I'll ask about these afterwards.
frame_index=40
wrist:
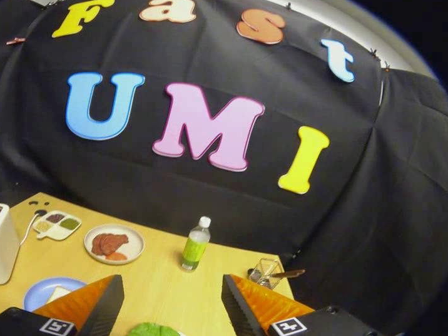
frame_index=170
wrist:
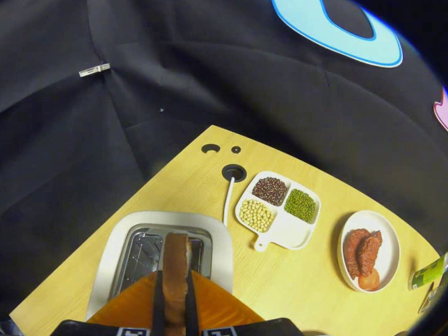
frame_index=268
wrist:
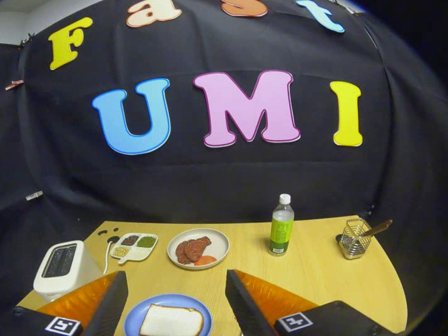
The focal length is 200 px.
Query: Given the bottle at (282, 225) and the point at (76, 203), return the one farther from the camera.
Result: point at (76, 203)
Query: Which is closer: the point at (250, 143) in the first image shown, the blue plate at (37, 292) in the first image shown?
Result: blue plate at (37, 292) in the first image shown
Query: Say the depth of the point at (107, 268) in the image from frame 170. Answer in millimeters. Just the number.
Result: 148
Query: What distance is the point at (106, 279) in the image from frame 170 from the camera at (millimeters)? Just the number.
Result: 140
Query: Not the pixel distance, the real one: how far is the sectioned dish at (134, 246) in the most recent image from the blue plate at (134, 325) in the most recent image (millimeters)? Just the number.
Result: 369
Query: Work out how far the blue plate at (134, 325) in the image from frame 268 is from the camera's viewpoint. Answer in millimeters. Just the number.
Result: 283
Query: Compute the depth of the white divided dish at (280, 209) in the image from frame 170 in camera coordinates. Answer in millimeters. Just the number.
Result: 387
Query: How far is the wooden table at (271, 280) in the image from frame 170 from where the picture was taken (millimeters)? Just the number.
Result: 292
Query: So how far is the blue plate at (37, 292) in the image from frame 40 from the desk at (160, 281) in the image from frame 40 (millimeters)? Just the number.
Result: 351
